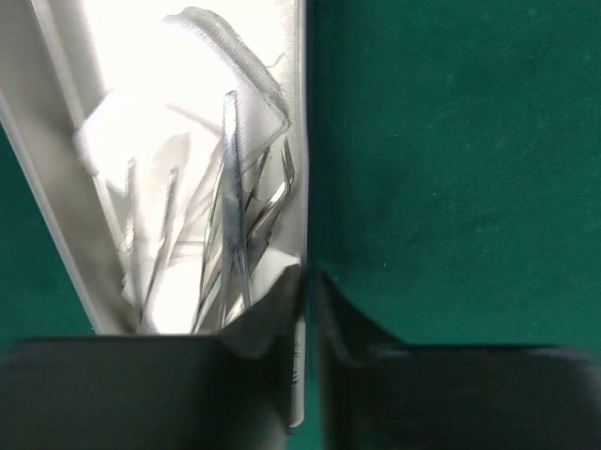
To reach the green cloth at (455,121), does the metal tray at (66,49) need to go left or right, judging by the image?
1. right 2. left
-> 1. right
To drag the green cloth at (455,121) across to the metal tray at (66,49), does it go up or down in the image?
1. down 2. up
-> 2. up
